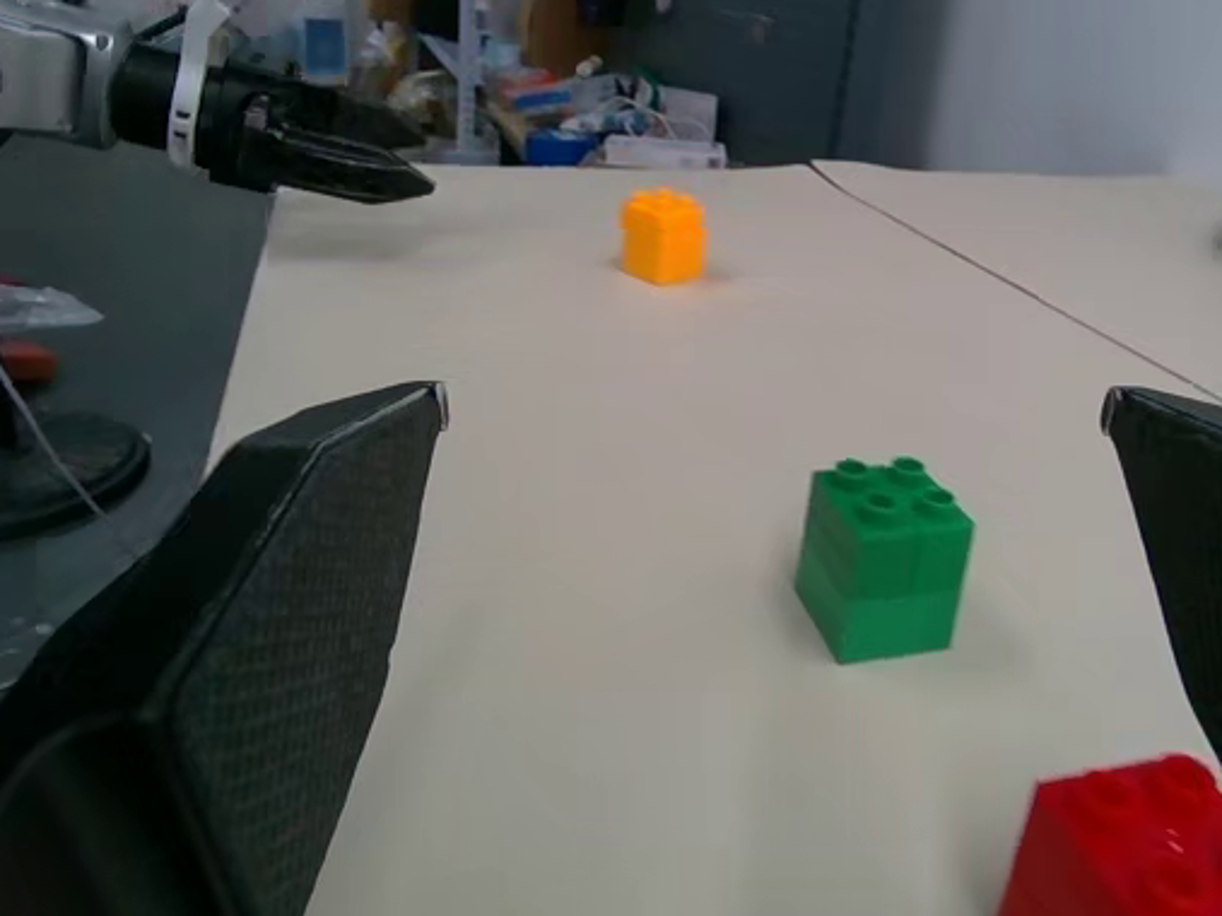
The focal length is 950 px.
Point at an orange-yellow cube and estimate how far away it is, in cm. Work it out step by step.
Location: (664, 222)
Opposite edges: (662, 189), (662, 283)
Apparent size = 283 - 189 = 94 px
True size ≈ 4.8 cm
Distance = focal length × true size / apparent size = 950 × 4.8 / 94 = 48.5 cm
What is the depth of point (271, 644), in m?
0.063
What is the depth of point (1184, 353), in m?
0.459
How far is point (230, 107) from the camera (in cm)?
43.7
